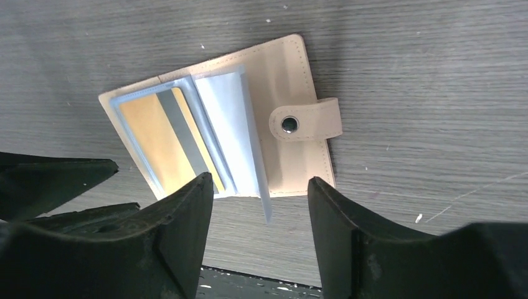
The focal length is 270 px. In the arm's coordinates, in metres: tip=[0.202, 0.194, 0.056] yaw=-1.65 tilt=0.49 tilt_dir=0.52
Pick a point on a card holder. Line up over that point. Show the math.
Card holder: at (297, 121)
Going straight down, the gripper lands at: (280, 145)
Offset right in the image ≈ 0.012 m
Offset up in the image ≈ 0.021 m
Image right, in the arm's axes = (cos(yaw), sin(yaw)) = (cos(-1.65), sin(-1.65)) = (-0.079, -0.997)
Image up, in the arm's axes = (-sin(yaw), cos(yaw)) = (0.997, -0.079)
Move = offset right × image right + offset up × image up = 0.012 × (-0.079, -0.997) + 0.021 × (0.997, -0.079) = (0.020, -0.014) m
New position = tip + move = (0.202, 0.194) + (0.020, -0.014) = (0.222, 0.180) m
Distance to move = √(0.020² + (-0.014)²) = 0.024 m
Lined up before moving (within 0.02 m)? 0.024 ≥ 0.02, so no
